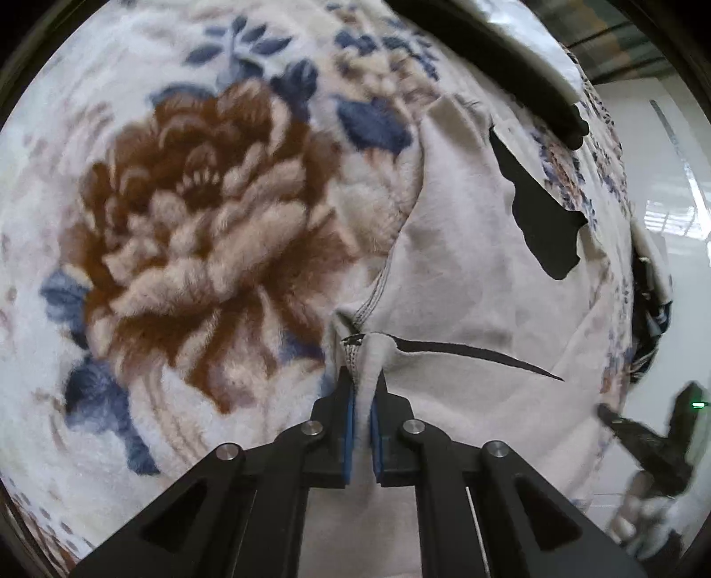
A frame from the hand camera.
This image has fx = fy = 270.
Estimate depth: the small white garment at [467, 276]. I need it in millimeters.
155 mm

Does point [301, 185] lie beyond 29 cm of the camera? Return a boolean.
false

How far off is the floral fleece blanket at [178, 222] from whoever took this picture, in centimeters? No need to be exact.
10 cm

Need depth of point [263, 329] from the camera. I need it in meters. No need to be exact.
0.11 m

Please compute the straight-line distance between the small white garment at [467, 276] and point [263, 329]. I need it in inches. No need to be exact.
5 in

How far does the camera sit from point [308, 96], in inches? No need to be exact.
5 in

